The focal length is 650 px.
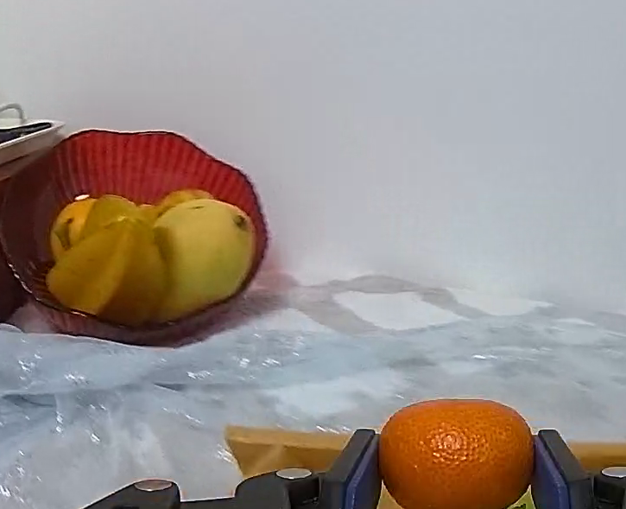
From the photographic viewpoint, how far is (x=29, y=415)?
0.338m

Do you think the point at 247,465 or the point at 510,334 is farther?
the point at 510,334

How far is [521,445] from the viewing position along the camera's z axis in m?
0.129

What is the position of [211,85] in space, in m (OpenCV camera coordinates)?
(-0.102, -0.162, 0.607)

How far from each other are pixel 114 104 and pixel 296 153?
196 mm

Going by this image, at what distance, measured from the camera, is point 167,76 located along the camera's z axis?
609mm

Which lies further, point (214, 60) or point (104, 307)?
point (214, 60)

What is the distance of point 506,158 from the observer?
0.599 meters

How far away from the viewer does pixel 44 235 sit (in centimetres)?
48.0

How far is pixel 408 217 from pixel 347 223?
61 millimetres

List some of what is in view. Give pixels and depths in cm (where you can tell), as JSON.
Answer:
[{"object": "small orange tangerine", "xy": [454, 467], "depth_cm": 12.5}, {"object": "red bowl", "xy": [127, 184]}]

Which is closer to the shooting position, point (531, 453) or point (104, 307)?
point (531, 453)

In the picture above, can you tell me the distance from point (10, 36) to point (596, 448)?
2.161 ft

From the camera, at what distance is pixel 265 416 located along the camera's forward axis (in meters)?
0.364

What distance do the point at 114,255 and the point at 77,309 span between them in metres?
0.055

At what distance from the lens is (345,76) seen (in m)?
0.592

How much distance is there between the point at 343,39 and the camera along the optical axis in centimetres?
58.2

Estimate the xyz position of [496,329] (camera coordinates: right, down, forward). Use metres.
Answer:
(0.147, 0.060, 0.501)
